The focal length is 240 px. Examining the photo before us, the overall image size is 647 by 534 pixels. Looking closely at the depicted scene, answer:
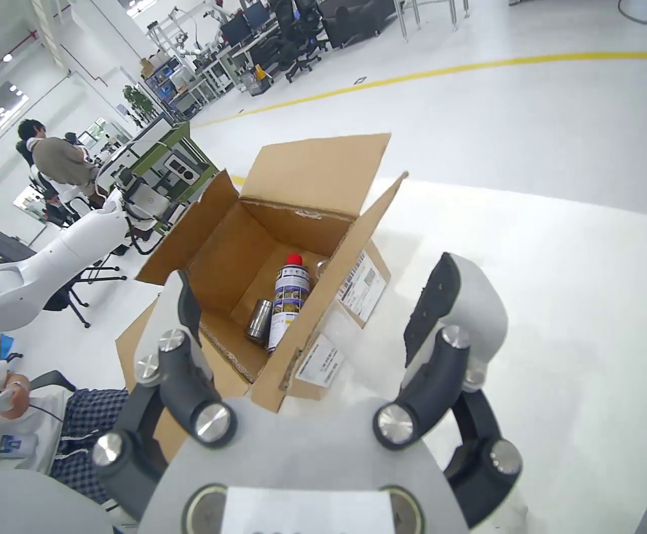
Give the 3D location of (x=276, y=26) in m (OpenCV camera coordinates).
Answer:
(-0.595, -3.813, 3.710)

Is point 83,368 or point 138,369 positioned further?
point 83,368

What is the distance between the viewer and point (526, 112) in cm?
125.0

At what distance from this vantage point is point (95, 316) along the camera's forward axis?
2.34 m

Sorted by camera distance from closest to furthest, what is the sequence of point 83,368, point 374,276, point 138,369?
point 138,369, point 374,276, point 83,368

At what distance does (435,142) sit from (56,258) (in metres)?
1.81

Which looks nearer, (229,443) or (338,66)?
(229,443)

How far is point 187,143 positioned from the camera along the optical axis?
1689 mm

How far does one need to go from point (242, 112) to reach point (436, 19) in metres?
3.22

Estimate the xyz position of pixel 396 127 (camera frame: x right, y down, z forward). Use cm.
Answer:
(64.0, -101.1, 179.9)

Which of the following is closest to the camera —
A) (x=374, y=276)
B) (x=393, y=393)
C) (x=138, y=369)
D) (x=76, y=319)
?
(x=138, y=369)

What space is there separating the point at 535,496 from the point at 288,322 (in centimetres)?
36.4

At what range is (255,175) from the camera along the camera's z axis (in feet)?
1.61

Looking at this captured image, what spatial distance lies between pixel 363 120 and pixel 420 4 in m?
2.95

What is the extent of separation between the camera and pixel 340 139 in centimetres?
35.5

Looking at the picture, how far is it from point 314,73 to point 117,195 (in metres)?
4.29

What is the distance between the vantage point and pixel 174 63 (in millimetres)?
4746

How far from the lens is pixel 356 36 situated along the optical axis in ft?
11.68

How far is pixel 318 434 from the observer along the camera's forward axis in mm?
54

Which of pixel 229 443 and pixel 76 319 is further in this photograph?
pixel 76 319

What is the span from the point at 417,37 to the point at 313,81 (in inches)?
59.36

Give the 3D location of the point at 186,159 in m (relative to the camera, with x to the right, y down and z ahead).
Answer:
(-0.938, -0.733, 1.754)

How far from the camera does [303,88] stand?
350.5cm
